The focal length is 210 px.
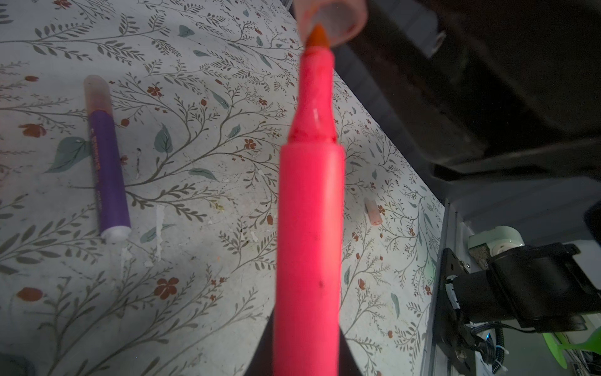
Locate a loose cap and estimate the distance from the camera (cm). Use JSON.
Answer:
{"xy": [372, 211], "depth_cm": 33.5}

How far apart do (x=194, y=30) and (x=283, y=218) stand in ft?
1.20

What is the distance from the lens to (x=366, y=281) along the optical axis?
10.08 inches

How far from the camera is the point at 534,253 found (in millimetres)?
263

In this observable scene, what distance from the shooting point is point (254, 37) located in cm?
39.7

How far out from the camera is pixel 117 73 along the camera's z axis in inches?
7.96

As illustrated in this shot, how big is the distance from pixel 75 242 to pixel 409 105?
195 mm

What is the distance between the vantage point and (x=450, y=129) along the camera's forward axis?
0.208 feet

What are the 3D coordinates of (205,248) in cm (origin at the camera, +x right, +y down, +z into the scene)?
(-7.8, 4.6, 17.2)

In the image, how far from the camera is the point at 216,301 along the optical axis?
159mm

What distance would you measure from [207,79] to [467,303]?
468 mm

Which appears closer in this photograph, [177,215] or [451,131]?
[451,131]

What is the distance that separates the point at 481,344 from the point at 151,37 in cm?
59.9

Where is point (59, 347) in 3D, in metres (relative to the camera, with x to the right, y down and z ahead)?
(-0.125, 0.077, 0.109)

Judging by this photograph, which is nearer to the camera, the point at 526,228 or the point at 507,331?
the point at 507,331

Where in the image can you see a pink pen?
(309, 211)

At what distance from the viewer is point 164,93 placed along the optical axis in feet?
0.73

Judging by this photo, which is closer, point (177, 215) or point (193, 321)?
point (193, 321)

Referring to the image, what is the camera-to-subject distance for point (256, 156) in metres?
0.25
